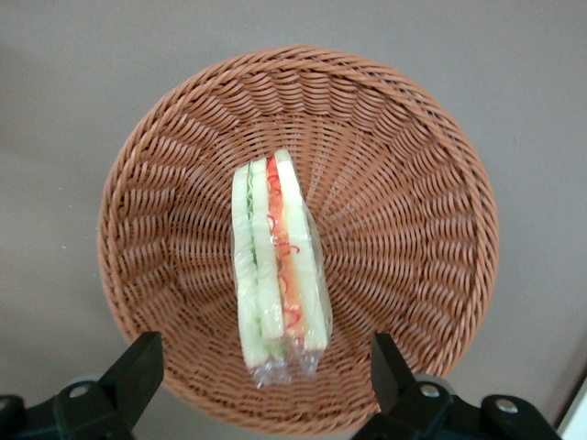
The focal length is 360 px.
Question: how far to the sandwich seen at (278, 267) from gripper tips in each direction
No need to be exact. Write "n/a" for anything that's not in the picture.
Answer: Move 0 cm to the right, 2 cm up and 6 cm forward.

